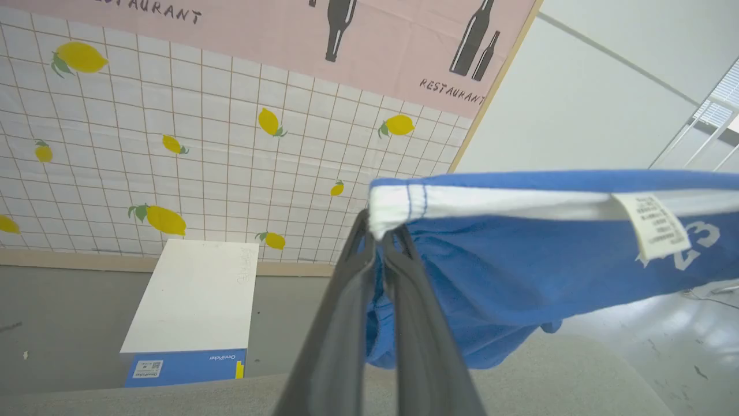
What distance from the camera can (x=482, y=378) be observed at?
0.42m

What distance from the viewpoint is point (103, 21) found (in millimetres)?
415

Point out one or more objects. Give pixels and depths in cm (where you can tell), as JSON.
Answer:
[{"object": "closed white box", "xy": [190, 301], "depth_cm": 59.3}, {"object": "garment", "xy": [508, 271]}, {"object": "white tag", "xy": [652, 225]}]

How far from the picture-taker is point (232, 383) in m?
0.35

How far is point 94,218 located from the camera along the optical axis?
614 mm

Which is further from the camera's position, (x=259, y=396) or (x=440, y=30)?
(x=440, y=30)

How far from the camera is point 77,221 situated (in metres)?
0.61

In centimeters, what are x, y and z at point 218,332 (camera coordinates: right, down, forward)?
(-30.1, 27.4, 55.9)

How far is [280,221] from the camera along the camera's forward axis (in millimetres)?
739

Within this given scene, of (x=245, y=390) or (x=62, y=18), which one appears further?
(x=62, y=18)

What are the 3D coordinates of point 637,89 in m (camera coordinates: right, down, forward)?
(0.980, -0.391, 0.982)

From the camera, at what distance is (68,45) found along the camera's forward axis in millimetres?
421

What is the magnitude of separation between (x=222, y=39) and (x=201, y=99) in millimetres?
117

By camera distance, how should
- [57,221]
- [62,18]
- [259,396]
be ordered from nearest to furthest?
[259,396], [62,18], [57,221]

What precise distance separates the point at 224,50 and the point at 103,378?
27.05 inches

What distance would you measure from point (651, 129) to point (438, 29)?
1.20m

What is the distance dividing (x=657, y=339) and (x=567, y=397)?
3.989ft

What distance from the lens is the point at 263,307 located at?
787 millimetres
